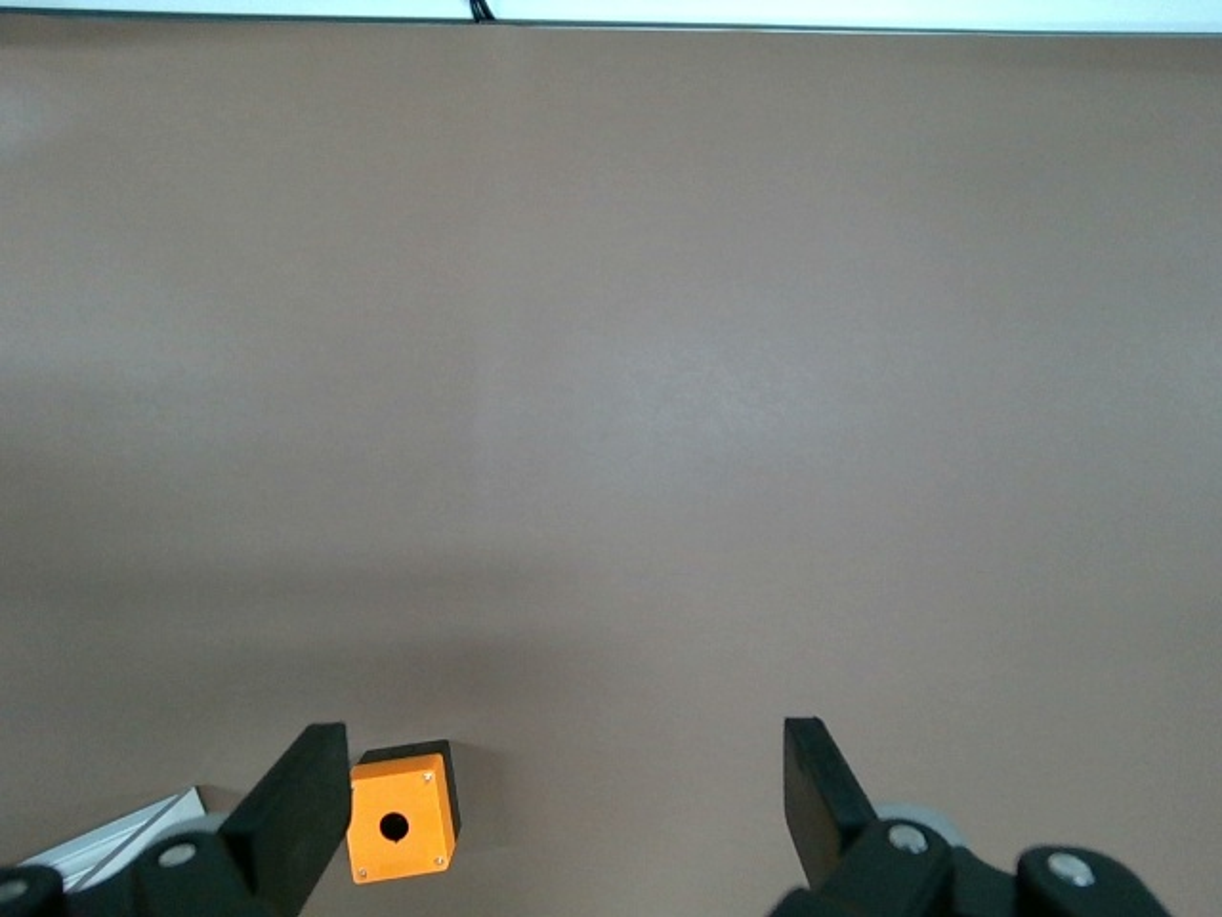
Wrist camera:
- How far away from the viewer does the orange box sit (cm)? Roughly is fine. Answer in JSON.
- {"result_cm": 56}
